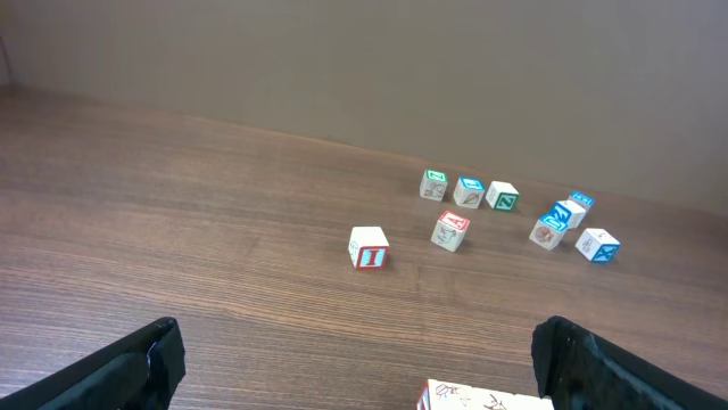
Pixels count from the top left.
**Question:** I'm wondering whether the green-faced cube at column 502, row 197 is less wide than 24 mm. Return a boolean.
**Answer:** false

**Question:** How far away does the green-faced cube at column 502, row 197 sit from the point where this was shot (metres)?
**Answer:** Close to 0.513 m.

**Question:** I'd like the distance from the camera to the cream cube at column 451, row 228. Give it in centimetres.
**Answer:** Maybe 40.7 cm.

